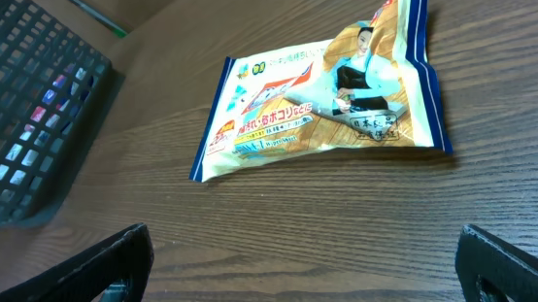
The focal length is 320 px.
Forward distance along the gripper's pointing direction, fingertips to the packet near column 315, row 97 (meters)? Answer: Approx. 0.117m.
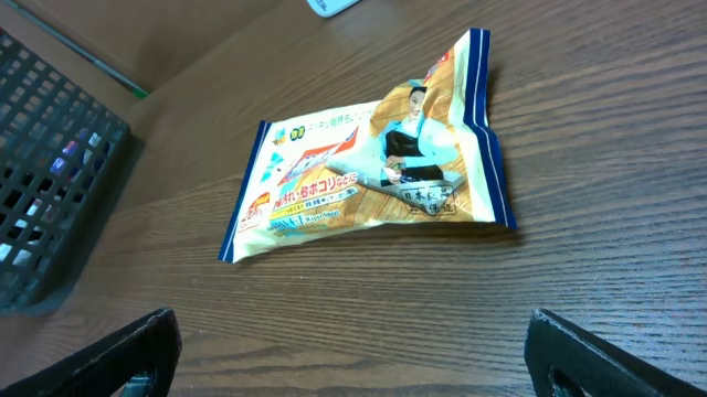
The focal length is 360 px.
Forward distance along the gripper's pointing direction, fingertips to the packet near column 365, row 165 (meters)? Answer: Approx. 0.116m.
